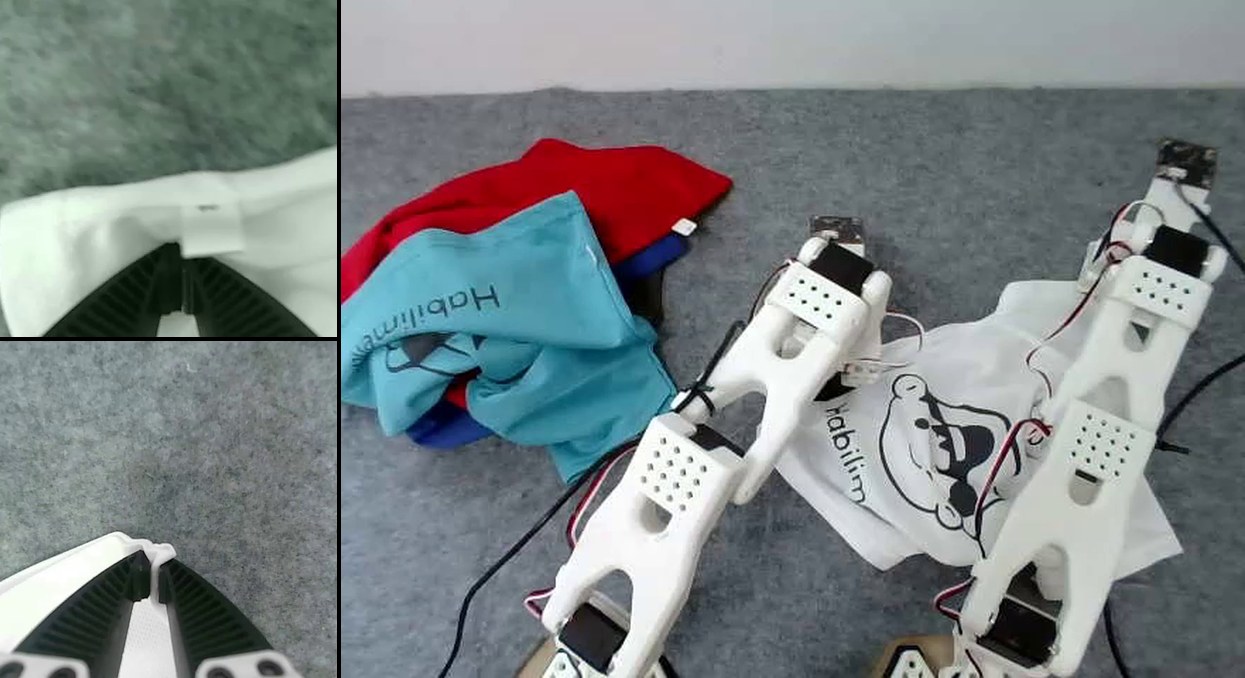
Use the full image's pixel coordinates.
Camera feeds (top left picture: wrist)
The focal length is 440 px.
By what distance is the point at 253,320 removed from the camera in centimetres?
9.8

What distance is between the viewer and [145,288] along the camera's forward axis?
112 mm

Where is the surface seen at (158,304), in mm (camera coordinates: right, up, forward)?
(-3, -36, 117)

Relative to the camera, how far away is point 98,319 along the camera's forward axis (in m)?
0.099

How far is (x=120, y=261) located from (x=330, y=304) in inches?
2.56

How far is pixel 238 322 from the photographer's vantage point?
98 mm

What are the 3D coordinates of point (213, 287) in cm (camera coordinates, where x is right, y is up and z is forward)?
(1.2, -3.1, 11.2)

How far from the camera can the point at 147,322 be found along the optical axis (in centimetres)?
10.5

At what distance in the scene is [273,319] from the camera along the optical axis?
0.098 m

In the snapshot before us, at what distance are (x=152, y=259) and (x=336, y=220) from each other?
0.054 metres

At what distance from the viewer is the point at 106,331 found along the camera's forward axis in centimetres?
9.6

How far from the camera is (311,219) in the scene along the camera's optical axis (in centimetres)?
12.5
